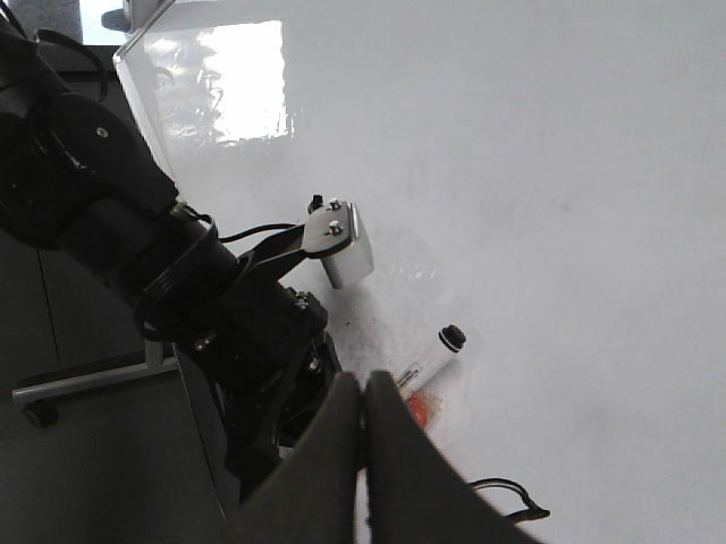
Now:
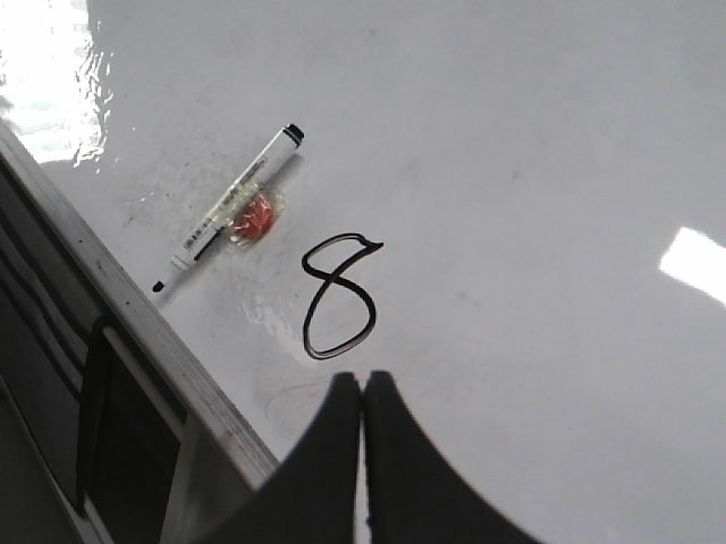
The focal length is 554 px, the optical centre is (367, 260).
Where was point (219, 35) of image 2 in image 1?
[393, 169]
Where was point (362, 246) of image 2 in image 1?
[524, 506]
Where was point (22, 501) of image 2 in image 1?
[202, 480]
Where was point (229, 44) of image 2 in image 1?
[402, 183]
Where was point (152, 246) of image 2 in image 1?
hidden
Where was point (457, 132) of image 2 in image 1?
[662, 387]
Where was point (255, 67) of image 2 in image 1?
[427, 220]
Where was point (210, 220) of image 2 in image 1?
hidden
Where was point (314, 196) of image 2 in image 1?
[475, 414]
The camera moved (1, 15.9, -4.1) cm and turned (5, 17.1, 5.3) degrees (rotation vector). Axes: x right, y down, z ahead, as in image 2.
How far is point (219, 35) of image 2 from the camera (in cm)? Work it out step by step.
Match in image 1: (393, 169)
Lens distortion: small
With the camera's turn undone = (393, 169) rotated by (-5, -17.1, -5.3) degrees = (219, 222)
Shift in y = 222 - 35 = 187 px
Pixels from centre = 222 - 260 = -38 px
Depth = (focal length × move down - pixels from centre × move ahead) / shift = (554 × 15.9 - (-38) × (-4.1)) / 187 = (8808.6 - 155.8) / 187 = 8652.8 / 187 = 46.3 cm
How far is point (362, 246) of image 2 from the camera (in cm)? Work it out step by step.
Match in image 1: (524, 506)
Lens distortion: small
With the camera's turn undone = (524, 506) rotated by (-5, -17.1, -5.3) degrees = (382, 546)
Shift in y = 546 - 246 = 300 px
Pixels from centre = 546 - 260 = 286 px
Depth = (focal length × move down - pixels from centre × move ahead) / shift = (554 × 15.9 - 286 × (-4.1)) / 300 = (8808.6 - (-1172.6)) / 300 = 9981.2 / 300 = 33.3 cm
